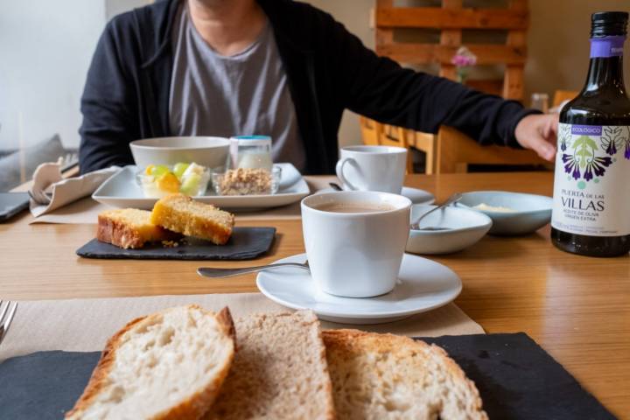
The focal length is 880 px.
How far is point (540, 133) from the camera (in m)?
1.153
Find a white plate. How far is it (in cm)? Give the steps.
Position in the image: (136, 197)
Edge pixels: (92, 195), (309, 192)
Span in pixels = √((309 − 92)² + (195 − 192)²) = 217 px
Actual span ≈ 24.8 cm
Distance from the camera = focal length × actual span ÷ span in pixels = 880 × 24.8 ÷ 217 = 100.6 cm
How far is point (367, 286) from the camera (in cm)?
66.5
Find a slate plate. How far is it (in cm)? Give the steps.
Position in the image: (192, 248)
Edge pixels: (78, 254), (272, 241)
Span in pixels = √((272 − 78)² + (254 − 241)²) = 194 px
Actual span ≈ 17.9 cm
Distance from the camera = focal length × actual span ÷ span in pixels = 880 × 17.9 ÷ 194 = 81.2 cm
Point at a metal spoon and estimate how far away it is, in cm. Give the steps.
Position in the image: (247, 269)
Edge pixels: (197, 273), (308, 265)
Span in pixels = √((308 − 197)² + (273 − 265)²) = 111 px
Actual span ≈ 9.1 cm
Distance from the camera = focal length × actual span ÷ span in pixels = 880 × 9.1 ÷ 111 = 72.1 cm
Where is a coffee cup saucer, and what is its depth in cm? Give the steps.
Position in the image: (374, 310)
Edge pixels: (262, 292), (461, 289)
Span in pixels = √((461 − 262)² + (292 − 289)²) = 199 px
Actual span ≈ 15.1 cm
Distance from the camera = focal length × actual span ÷ span in pixels = 880 × 15.1 ÷ 199 = 66.8 cm
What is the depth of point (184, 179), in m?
1.007
